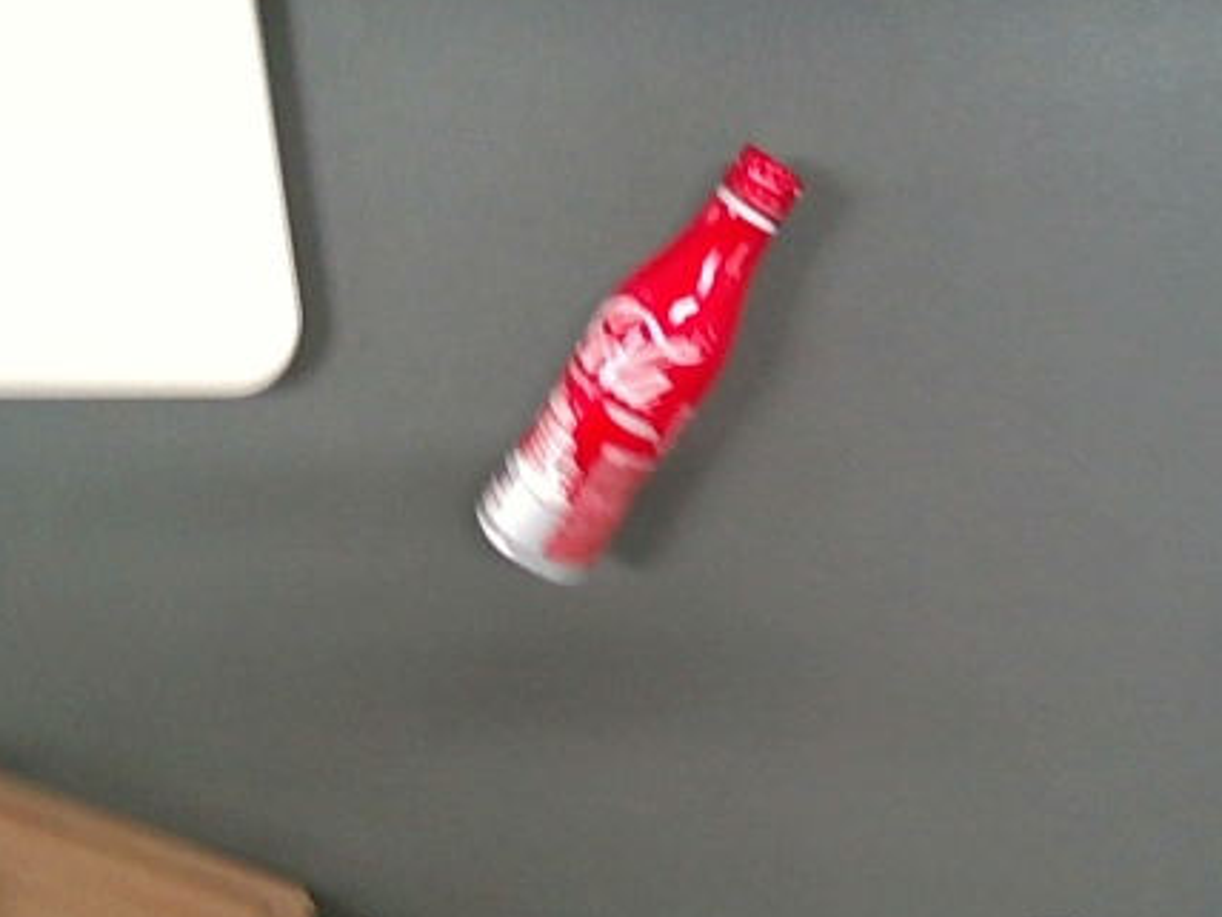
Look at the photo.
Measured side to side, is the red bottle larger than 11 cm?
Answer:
No
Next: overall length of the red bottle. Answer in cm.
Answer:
18.6 cm
